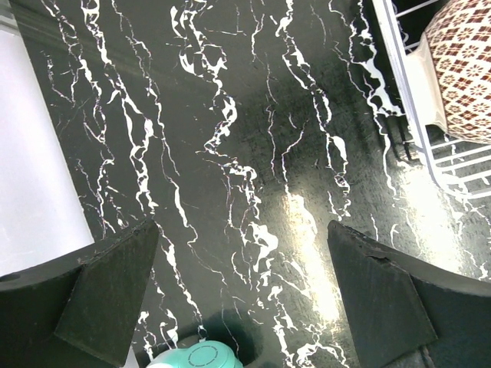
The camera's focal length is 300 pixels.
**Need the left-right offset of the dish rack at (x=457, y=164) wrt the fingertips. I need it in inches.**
right 7.9

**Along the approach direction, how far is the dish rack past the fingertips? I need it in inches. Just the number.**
4.6

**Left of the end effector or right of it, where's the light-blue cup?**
left

